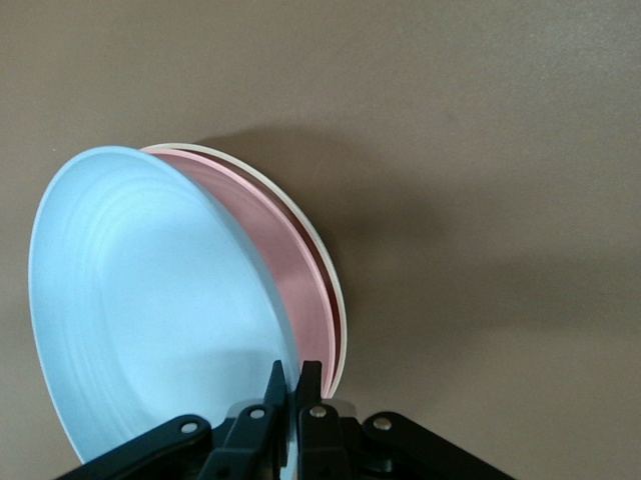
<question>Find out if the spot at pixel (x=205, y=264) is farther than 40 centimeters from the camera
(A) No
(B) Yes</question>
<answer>A</answer>
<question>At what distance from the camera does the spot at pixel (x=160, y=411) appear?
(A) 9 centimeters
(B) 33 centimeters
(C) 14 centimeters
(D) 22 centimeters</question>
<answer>D</answer>
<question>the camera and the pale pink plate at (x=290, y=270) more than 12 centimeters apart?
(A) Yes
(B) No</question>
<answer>A</answer>
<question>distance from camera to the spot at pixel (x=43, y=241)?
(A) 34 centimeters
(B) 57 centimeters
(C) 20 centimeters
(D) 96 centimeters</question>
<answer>C</answer>
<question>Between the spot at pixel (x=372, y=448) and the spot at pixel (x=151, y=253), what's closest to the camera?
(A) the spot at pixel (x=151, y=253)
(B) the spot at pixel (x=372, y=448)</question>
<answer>B</answer>
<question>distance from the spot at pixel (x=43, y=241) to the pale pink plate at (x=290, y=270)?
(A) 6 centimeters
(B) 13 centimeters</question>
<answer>B</answer>
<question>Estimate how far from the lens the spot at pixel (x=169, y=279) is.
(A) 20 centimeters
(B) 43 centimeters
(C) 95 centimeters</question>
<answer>A</answer>
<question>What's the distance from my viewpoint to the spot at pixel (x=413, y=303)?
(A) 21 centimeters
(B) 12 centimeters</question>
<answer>A</answer>
